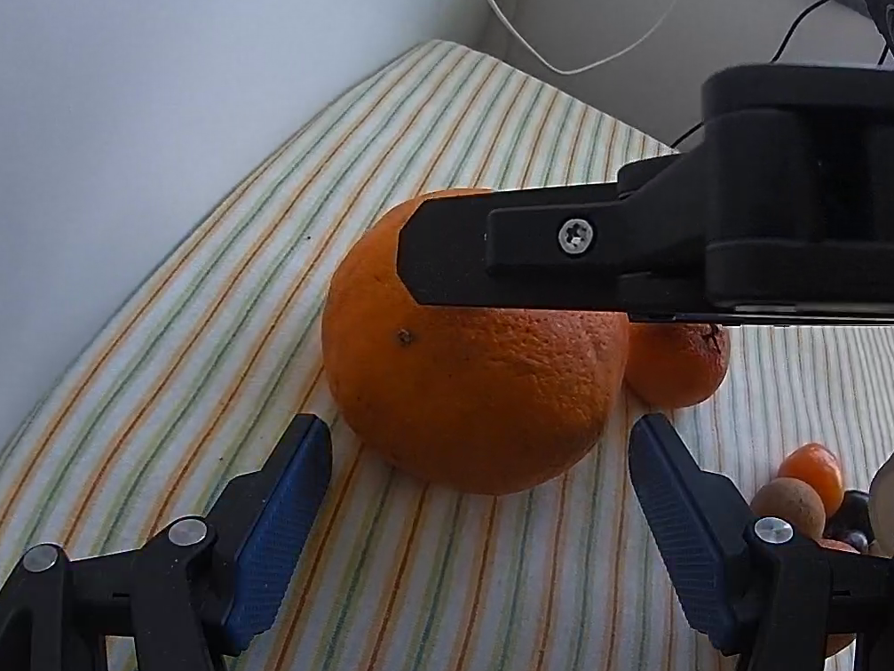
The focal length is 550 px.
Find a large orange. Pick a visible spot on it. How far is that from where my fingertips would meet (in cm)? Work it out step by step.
Where the fingertips would meet: at (480, 422), depth ≈ 13.1 cm
Large orange: at (474, 383), depth ≈ 10.3 cm
Forward = object depth − fingertip depth = 10.3 − 13.1 = -2.8 cm
Right of the fingertips ≈ -0.1 cm
Down from the fingertips ≈ -1.5 cm
Distance = √(forward² + right² + down²) = √((-2.8)² + (-0.1)² + (-1.5)²) = 3.2 cm
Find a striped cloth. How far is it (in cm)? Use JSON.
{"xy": [403, 650], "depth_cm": 9.9}
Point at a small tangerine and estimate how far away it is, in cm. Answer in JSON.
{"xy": [681, 370], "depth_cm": 16.4}
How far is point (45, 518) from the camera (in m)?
0.087
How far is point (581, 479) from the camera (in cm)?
14.6
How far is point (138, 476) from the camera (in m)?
0.103
